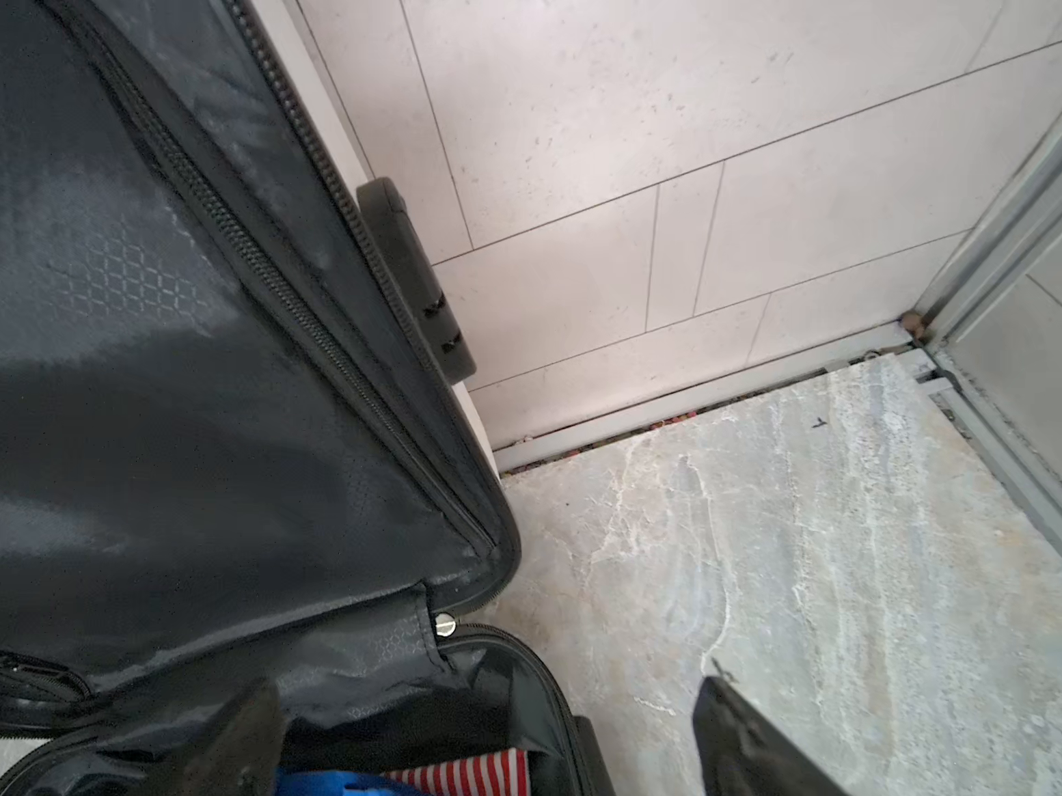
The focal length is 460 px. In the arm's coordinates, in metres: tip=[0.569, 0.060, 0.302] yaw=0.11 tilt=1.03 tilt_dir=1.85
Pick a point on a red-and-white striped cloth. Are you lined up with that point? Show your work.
Red-and-white striped cloth: at (483, 784)
Going straight down, the gripper lands at: (561, 725)
Offset right in the image ≈ -0.052 m
Offset up in the image ≈ -0.026 m
Image right, in the arm's axes = (cos(yaw), sin(yaw)) = (cos(0.11), sin(0.11)) = (0.994, 0.110)
Image up, in the arm's axes = (-sin(yaw), cos(yaw)) = (-0.110, 0.994)
Move = offset right * image right + offset up * image up = -0.052 * (0.994, 0.110) + (-0.026) * (-0.110, 0.994) = (-0.049, -0.032) m
New position = tip + move = (0.569, 0.060) + (-0.049, -0.032) = (0.520, 0.028) m
Length of the move = sqrt((-0.049)^2 + (-0.032)^2) = 0.059 m
Lined up (within 0.02 m)? 0.059 >= 0.02, so no
